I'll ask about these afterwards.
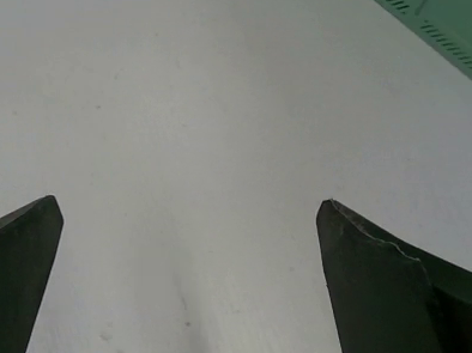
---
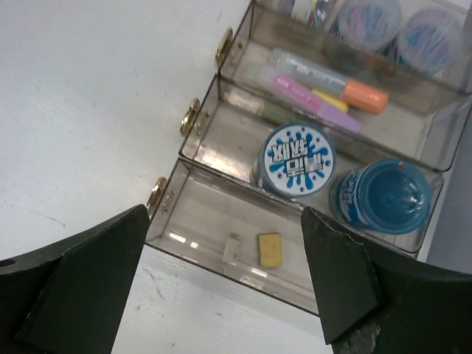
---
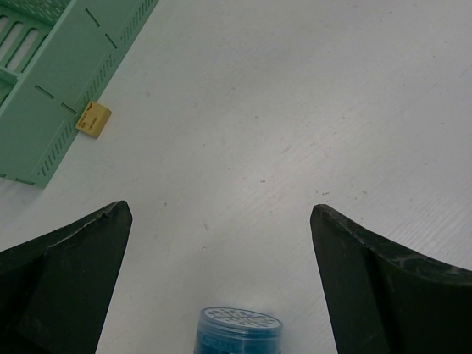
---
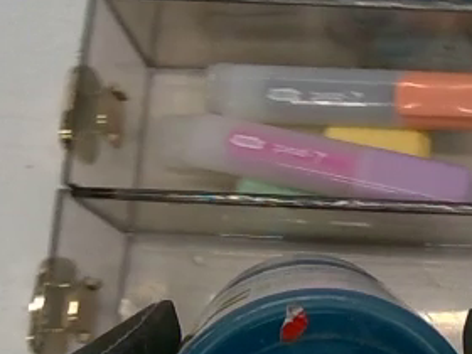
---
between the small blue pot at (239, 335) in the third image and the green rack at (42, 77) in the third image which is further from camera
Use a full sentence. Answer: Of the small blue pot at (239, 335) in the third image and the green rack at (42, 77) in the third image, the one sitting further away is the green rack.
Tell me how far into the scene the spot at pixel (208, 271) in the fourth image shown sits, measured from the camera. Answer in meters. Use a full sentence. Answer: The range from the camera to the spot at pixel (208, 271) in the fourth image shown is 0.293 metres.
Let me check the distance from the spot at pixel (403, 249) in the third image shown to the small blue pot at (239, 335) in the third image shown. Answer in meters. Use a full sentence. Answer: The straight-line distance between the spot at pixel (403, 249) in the third image shown and the small blue pot at (239, 335) in the third image shown is 0.163 metres.
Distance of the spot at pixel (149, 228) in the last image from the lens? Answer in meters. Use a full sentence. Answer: The depth of the spot at pixel (149, 228) in the last image is 0.297 metres.
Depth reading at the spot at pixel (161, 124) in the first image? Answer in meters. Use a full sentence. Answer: The spot at pixel (161, 124) in the first image sits 0.378 metres from the camera.
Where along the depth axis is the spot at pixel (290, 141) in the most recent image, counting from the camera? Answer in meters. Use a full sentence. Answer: The spot at pixel (290, 141) in the most recent image sits 0.275 metres from the camera.
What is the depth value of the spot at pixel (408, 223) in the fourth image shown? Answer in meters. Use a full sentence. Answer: In camera coordinates, the spot at pixel (408, 223) in the fourth image shown has a depth of 0.257 metres.
